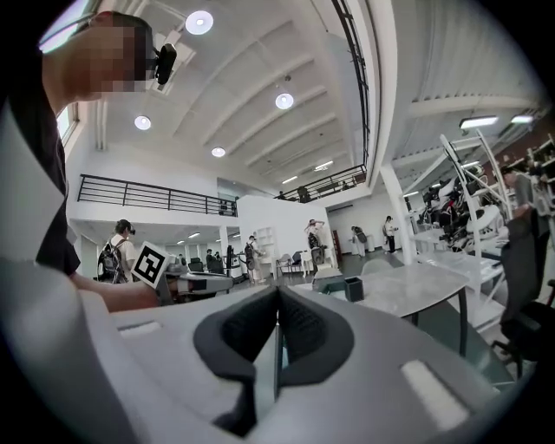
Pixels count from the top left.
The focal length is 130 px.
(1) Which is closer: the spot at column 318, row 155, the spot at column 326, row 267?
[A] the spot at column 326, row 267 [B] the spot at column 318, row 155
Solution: A
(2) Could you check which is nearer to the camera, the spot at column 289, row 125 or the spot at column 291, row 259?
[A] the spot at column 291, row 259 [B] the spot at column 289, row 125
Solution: A
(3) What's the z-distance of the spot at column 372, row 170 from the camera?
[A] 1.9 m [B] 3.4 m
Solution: B
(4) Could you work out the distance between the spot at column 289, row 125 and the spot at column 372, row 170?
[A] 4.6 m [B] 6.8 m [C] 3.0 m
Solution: A
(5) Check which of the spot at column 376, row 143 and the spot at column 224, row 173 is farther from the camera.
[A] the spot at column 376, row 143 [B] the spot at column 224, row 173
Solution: B
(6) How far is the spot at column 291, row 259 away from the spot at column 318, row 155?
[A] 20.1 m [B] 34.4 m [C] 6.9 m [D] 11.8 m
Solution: C
